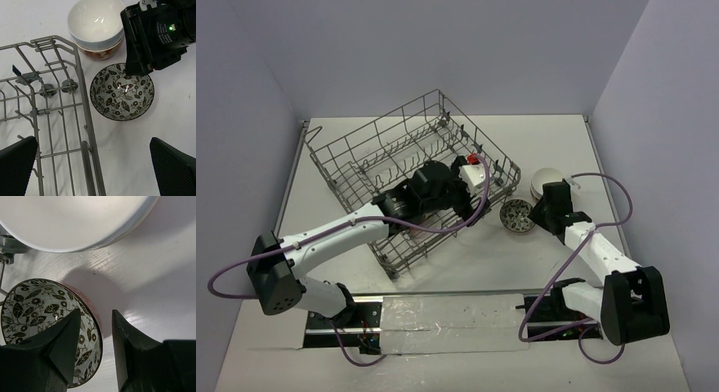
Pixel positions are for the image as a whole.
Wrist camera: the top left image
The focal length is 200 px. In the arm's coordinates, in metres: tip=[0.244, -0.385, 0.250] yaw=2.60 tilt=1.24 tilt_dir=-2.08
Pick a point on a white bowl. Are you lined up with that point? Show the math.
White bowl: pixel (96, 18)
Going straight down, the gripper lands at: (110, 170)
Offset right in the image ≈ -0.025 m
Offset up in the image ≈ 0.319 m
Image right, in the arm's axes = (cos(yaw), sin(yaw)) = (cos(2.60), sin(2.60)) = (-0.857, 0.516)
Image up, in the arm's axes = (-sin(yaw), cos(yaw)) = (-0.516, -0.857)
Move = offset right · image right + offset up · image up = -0.025 · (-0.857, 0.516) + 0.319 · (-0.516, -0.857) = (-0.143, -0.286) m
New position = tip + move = (0.244, -0.385) + (-0.143, -0.286) = (0.101, -0.671) m
Length of the move = √((-0.143)² + (-0.286)²) = 0.320 m
Lined up (within 0.02 m)? 0.320 ≥ 0.02, so no
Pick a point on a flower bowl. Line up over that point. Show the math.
Flower bowl: pixel (123, 91)
Going straight down, the gripper lands at: (110, 170)
Offset right in the image ≈ 0.029 m
Offset up in the image ≈ 0.156 m
Image right, in the arm's axes = (cos(yaw), sin(yaw)) = (cos(2.60), sin(2.60)) = (-0.857, 0.516)
Image up, in the arm's axes = (-sin(yaw), cos(yaw)) = (-0.516, -0.857)
Move = offset right · image right + offset up · image up = 0.029 · (-0.857, 0.516) + 0.156 · (-0.516, -0.857) = (-0.105, -0.119) m
New position = tip + move = (0.244, -0.385) + (-0.105, -0.119) = (0.139, -0.504) m
Length of the move = √((-0.105)² + (-0.119)²) = 0.159 m
Lined up before moving (within 0.02 m)? 0.159 ≥ 0.02, so no
